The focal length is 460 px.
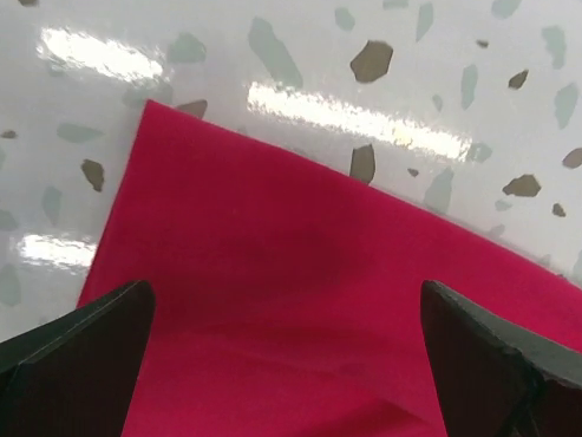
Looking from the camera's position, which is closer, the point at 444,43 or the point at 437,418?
the point at 444,43

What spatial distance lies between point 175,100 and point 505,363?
14.0 centimetres

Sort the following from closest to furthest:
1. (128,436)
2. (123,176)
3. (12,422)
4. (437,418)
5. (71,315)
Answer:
(12,422) < (71,315) < (123,176) < (128,436) < (437,418)

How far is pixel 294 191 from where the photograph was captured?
0.184 meters

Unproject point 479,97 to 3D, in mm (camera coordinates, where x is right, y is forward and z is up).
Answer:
(81, 192, 52)

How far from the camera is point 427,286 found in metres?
0.140

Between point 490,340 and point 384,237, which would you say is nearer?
point 490,340

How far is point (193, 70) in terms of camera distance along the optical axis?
0.562ft

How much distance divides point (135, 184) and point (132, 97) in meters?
0.032

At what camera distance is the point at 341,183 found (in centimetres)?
18.7

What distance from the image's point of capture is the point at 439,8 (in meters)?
0.181

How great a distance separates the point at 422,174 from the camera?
19.5 cm

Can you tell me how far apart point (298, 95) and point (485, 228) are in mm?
105

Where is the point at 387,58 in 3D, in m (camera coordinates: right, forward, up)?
(0.039, 0.182, 0.064)

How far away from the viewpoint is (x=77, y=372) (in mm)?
101

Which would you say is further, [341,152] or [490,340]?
[341,152]

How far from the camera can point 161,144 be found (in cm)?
17.4

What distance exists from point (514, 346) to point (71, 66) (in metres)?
0.164

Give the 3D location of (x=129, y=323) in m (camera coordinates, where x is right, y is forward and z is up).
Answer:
(-0.045, 0.130, -0.029)

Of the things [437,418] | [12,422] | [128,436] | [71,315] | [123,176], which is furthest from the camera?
[437,418]

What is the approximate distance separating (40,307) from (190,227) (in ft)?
0.216

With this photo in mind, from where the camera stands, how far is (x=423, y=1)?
0.588ft

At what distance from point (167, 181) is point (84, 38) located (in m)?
0.057
